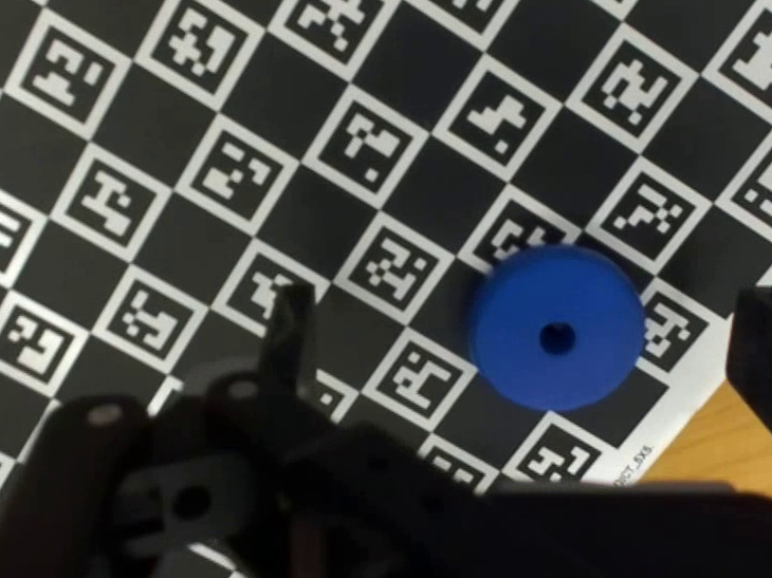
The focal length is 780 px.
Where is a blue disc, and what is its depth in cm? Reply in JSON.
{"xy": [557, 313], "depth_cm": 16.4}
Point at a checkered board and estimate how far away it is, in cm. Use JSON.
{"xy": [477, 38], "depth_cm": 15.8}
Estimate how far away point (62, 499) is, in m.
0.09
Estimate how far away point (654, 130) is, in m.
0.16
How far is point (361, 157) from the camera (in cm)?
16.5
